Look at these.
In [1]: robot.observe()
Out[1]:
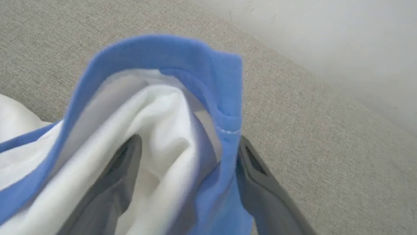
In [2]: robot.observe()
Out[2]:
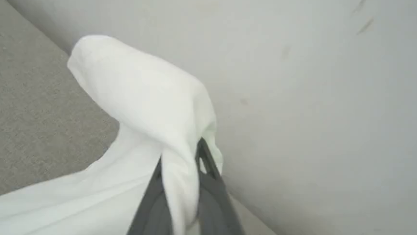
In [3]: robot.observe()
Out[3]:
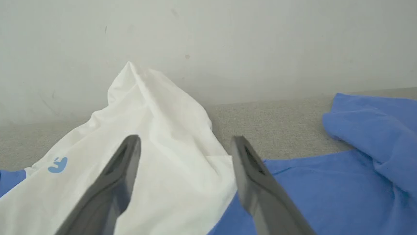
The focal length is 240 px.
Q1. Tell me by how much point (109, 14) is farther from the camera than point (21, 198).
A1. Taking point (21, 198) as the reference, point (109, 14) is farther away by 21.3 centimetres.

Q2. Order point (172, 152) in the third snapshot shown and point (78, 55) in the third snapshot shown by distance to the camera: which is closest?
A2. Between point (172, 152) in the third snapshot shown and point (78, 55) in the third snapshot shown, the one closer to the camera is point (172, 152) in the third snapshot shown.

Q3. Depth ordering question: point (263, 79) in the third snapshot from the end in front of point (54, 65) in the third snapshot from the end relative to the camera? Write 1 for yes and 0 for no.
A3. 0

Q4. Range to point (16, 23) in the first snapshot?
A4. From the lens, point (16, 23) in the first snapshot is about 17.9 centimetres away.

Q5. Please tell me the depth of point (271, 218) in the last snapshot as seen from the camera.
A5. Point (271, 218) in the last snapshot is at a depth of 7.4 centimetres.

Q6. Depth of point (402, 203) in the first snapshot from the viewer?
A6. Relative to the camera, point (402, 203) in the first snapshot sits at a depth of 24.1 centimetres.

